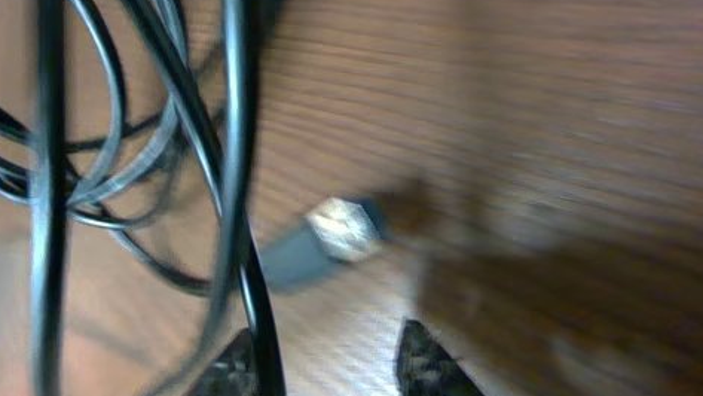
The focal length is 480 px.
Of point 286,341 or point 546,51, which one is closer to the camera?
point 546,51

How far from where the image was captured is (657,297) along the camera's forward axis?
0.085 metres

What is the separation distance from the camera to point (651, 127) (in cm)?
8.6

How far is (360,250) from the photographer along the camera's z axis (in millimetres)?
123

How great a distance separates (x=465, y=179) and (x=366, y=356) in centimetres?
5.0

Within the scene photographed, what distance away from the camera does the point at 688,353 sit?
8.2 cm

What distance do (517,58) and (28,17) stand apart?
0.337 m

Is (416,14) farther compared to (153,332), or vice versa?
(153,332)

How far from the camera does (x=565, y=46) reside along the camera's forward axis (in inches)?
3.78

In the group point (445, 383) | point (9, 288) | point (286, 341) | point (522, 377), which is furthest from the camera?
point (9, 288)

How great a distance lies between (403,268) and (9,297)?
303 millimetres

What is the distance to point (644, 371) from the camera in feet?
0.280

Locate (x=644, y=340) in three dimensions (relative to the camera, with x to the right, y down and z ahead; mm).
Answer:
(50, 24, 85)

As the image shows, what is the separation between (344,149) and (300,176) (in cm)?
1.7

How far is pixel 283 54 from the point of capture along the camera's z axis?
0.480ft

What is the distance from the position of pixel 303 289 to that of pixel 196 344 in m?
0.057

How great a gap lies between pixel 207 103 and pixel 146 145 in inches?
1.69

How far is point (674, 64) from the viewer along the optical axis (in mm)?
85

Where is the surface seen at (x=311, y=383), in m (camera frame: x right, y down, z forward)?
(-0.011, 0.050, 0.131)

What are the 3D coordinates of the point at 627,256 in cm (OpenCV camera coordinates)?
(4.8, 1.0, 8.8)

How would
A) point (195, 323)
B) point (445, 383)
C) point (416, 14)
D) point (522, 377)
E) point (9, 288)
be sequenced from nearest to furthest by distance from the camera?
point (445, 383) → point (522, 377) → point (416, 14) → point (195, 323) → point (9, 288)

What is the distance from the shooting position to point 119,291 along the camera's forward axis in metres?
0.204
